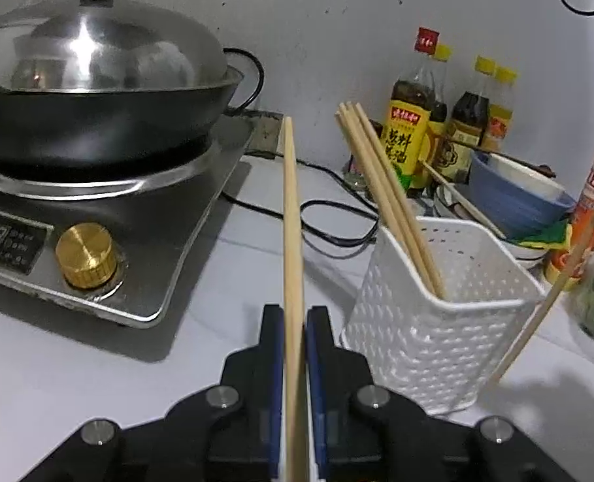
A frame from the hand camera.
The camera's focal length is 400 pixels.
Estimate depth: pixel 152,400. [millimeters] Roughly 247mm
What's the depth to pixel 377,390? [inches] Roughly 3.3in
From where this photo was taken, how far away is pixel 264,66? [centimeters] Roughly 59.7cm
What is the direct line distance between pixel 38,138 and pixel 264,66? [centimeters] Roughly 42.8cm
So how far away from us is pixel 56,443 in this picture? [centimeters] Roughly 19.6cm
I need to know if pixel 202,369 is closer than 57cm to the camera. Yes
